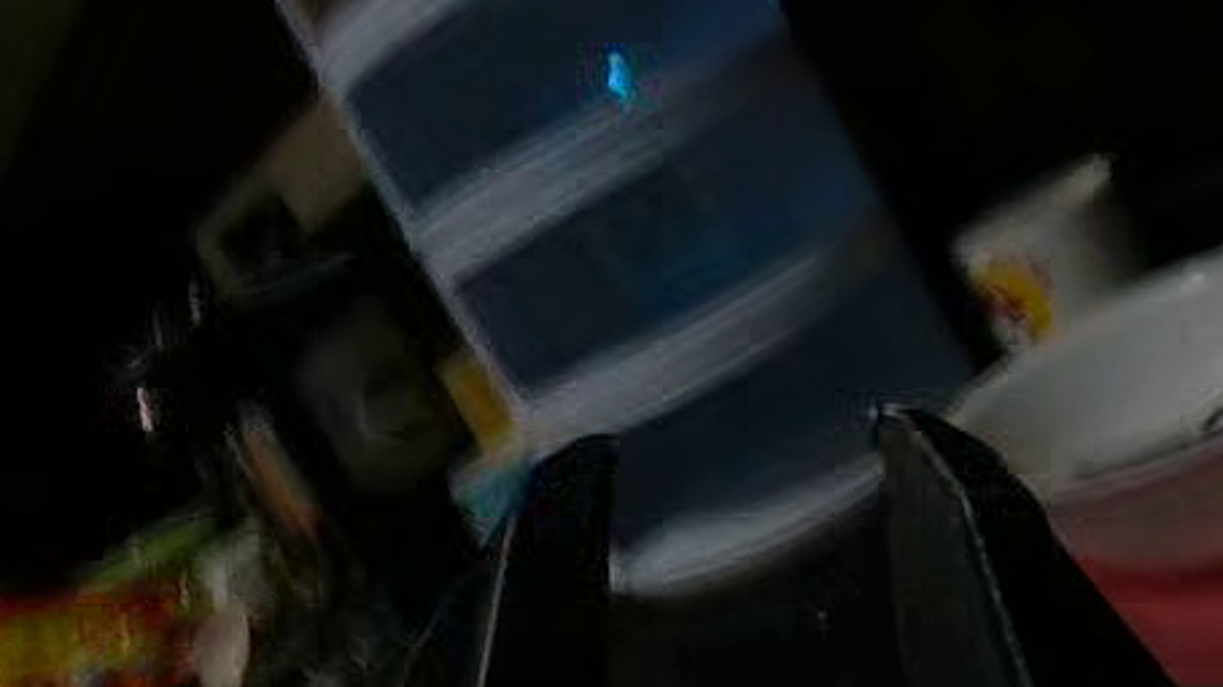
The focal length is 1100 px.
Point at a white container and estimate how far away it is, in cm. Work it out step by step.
Pixel: (1049, 249)
Endpoints: (979, 292), (1124, 220)
Apparent size = sqrt((1124 - 979)^2 + (292 - 220)^2) = 162 px
Physical size ≈ 7.9 cm
Distance from the camera = focal length * physical size / apparent size = 1100 * 7.9 / 162 = 53.6 cm
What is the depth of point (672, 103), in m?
0.520
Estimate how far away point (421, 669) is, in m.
0.076
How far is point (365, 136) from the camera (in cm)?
55.9
